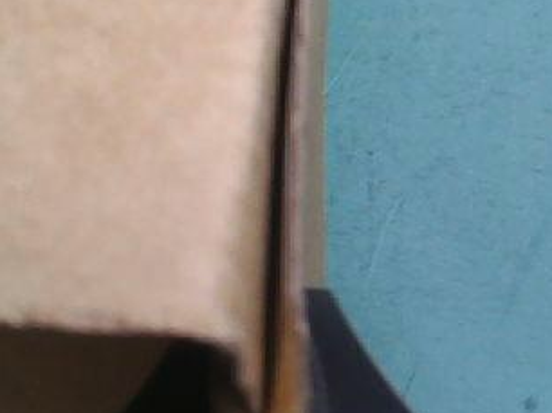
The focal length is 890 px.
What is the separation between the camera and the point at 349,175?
28.2 centimetres

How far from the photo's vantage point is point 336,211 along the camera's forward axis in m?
0.28

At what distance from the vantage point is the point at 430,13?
30.2 centimetres

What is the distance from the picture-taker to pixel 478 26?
299 millimetres

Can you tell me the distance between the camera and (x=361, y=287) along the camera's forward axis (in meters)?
0.27

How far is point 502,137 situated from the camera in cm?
28.3

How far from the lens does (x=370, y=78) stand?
11.60 inches

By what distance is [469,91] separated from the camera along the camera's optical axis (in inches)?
11.43

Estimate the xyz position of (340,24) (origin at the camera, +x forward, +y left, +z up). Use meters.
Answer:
(0.303, -0.022, 0.063)

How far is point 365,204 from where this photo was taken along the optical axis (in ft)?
0.91

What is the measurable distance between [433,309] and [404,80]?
7.7 centimetres

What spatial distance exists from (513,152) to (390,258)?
0.173 ft

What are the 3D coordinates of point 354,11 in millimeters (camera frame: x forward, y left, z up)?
(305, -27, 68)

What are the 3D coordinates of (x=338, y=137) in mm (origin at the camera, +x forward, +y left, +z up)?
(287, -20, 22)
